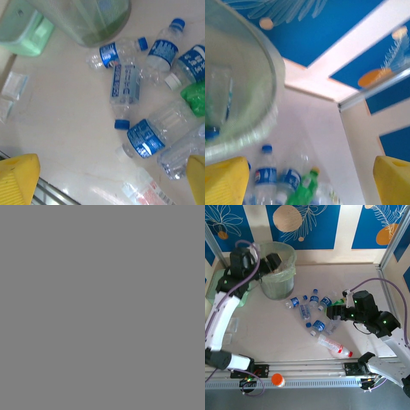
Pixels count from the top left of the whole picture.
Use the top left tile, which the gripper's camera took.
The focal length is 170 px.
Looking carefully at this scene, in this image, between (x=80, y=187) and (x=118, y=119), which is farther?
(x=80, y=187)

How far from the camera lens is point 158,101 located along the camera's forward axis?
359 mm

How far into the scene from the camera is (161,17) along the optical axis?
0.421 m

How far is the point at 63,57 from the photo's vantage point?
56.7 centimetres

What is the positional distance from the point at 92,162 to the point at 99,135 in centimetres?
6.5

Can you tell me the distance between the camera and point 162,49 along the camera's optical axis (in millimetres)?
332

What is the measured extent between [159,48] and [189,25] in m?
0.118

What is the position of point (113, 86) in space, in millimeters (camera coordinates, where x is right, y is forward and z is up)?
(23, 365, 34)

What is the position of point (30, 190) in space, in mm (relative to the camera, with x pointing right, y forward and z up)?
(-37, 88, -46)

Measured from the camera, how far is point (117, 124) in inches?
13.76

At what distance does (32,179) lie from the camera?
0.296 feet

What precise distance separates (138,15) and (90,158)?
403mm

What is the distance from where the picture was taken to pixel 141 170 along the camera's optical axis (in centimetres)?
29.7

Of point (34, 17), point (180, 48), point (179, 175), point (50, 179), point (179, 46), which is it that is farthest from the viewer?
point (34, 17)

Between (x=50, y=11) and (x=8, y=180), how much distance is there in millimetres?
409

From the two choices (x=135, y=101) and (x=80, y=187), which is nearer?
(x=135, y=101)

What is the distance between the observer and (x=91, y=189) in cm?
37.8
